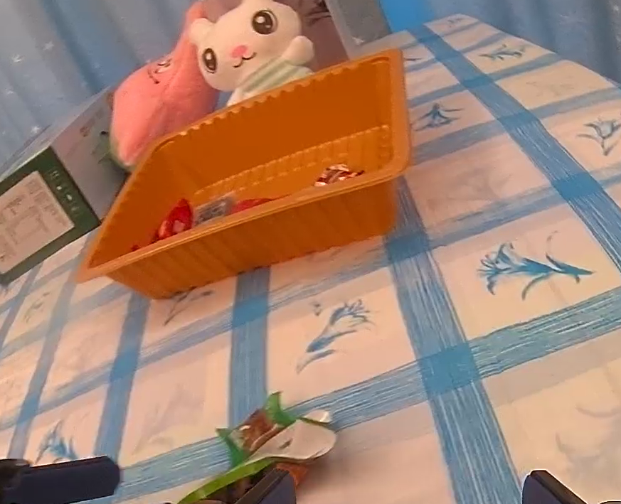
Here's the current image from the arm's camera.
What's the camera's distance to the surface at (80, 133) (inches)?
~26.1 inches
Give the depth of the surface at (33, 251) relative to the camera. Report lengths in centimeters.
~65.8 centimeters
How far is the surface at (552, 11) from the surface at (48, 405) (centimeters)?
~82.4 centimeters
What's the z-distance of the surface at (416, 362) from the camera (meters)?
~0.268 meters
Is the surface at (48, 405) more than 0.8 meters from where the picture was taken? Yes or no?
No
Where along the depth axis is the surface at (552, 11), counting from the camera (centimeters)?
~70.3 centimeters
